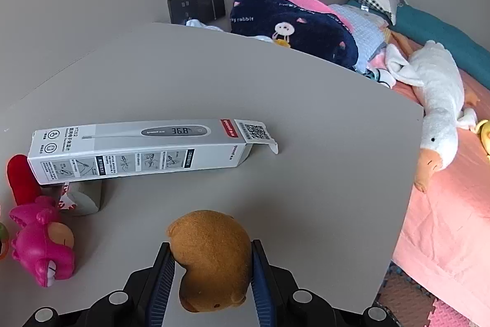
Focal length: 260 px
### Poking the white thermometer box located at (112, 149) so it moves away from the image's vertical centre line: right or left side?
Right.

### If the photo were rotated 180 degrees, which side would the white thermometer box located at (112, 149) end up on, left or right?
Right.

